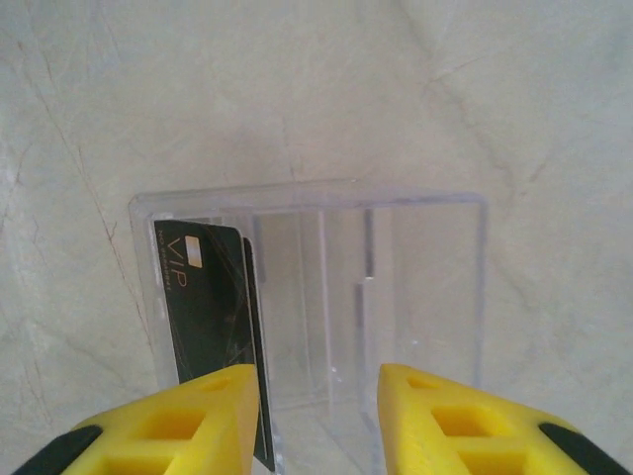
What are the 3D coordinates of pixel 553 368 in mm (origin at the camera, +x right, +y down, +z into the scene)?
(130, 70, 207)

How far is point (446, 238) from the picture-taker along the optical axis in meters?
0.182

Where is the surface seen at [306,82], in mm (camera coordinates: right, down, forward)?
(-2, -64, 158)

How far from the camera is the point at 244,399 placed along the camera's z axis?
0.078 metres

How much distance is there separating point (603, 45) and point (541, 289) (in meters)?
0.115

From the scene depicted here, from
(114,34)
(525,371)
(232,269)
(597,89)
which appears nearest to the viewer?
(232,269)

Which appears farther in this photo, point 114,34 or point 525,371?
point 525,371

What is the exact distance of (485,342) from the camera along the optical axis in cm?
19.7

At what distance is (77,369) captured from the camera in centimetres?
16.9

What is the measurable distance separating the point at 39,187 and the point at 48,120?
26 millimetres

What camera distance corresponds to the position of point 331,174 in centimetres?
16.7

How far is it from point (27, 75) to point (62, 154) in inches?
1.18

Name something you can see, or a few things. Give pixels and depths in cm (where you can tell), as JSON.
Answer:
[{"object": "clear plastic box", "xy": [425, 287]}, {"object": "thin black credit card", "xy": [203, 297], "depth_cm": 13.3}]

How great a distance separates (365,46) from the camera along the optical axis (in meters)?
0.158

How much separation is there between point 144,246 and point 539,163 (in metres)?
0.181

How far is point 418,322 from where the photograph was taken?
18.8 cm

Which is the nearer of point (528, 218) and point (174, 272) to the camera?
point (174, 272)

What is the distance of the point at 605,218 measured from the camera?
0.191 m
